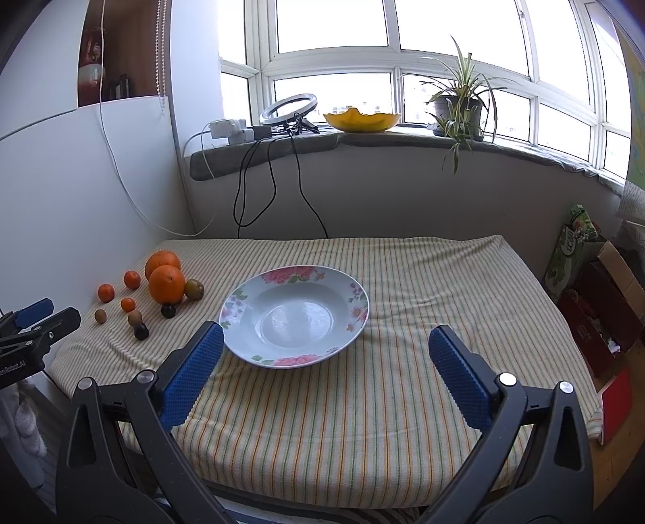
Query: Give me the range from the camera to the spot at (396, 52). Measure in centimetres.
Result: roughly 91 centimetres
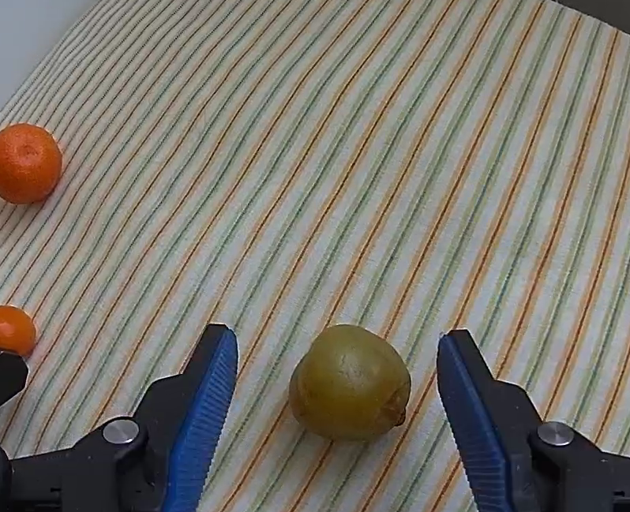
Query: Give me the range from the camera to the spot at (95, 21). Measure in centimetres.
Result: roughly 25 centimetres
